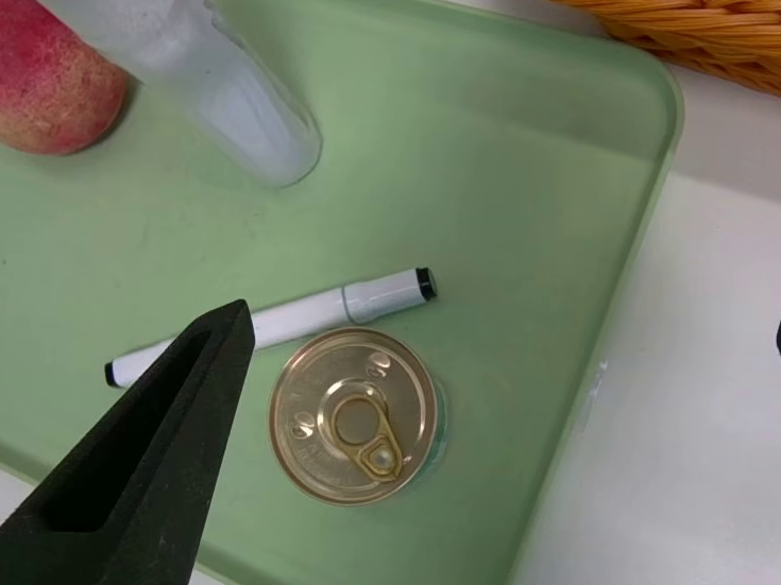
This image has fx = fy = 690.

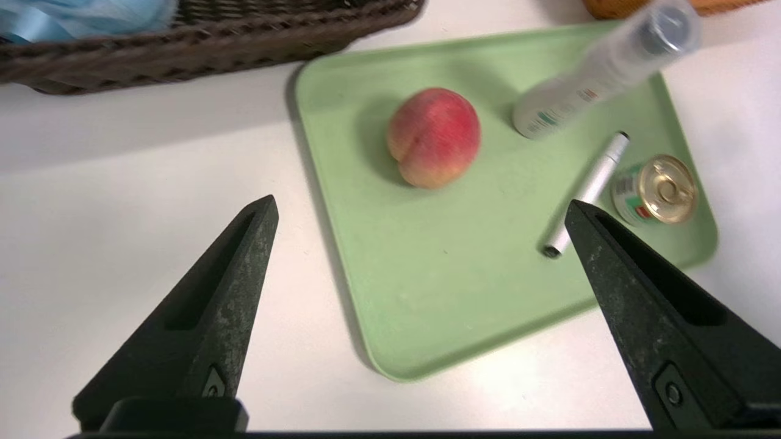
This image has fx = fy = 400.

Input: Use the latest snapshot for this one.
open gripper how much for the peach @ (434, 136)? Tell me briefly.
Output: A gripper closing on the peach @ (434, 136) needs an opening of about 0.068 m.
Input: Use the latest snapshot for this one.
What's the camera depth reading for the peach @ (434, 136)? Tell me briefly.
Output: The distance from the camera to the peach @ (434, 136) is 0.268 m.
